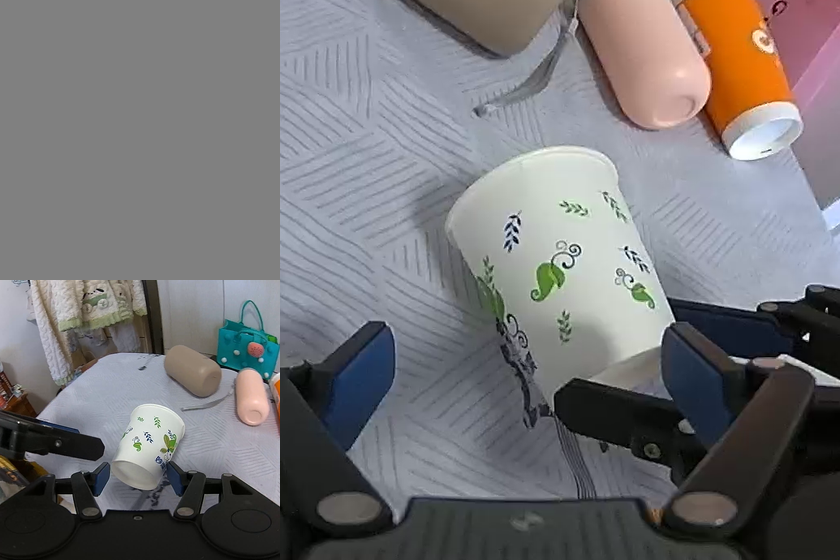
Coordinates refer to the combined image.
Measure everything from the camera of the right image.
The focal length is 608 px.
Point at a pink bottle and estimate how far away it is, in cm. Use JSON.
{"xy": [647, 49], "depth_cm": 35.3}
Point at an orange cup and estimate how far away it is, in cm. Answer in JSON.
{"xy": [743, 56], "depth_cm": 40.7}
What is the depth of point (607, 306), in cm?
18.4
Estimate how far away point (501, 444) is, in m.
0.212
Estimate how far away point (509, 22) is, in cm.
31.4
